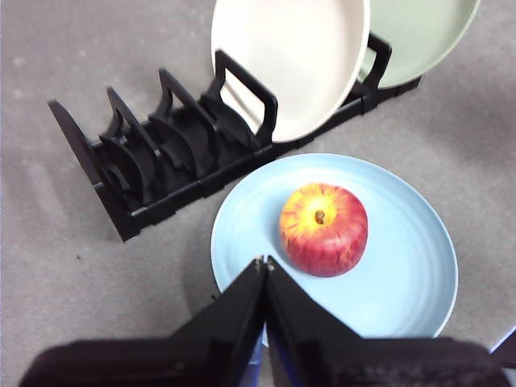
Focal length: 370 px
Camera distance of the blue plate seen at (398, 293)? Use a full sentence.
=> The blue plate seen at (398, 293) lies at roughly 29.8cm from the camera.
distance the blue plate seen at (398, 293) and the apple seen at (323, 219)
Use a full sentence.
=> The apple seen at (323, 219) lies at a distance from the blue plate seen at (398, 293) of about 9.0cm.
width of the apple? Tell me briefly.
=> The apple measures 6.8cm across.
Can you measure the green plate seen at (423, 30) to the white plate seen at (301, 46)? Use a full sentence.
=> The white plate seen at (301, 46) lies at a distance from the green plate seen at (423, 30) of about 15.0cm.
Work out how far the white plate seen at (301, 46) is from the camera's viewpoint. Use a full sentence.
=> From the viewpoint of this photo, the white plate seen at (301, 46) is 35.9cm away.
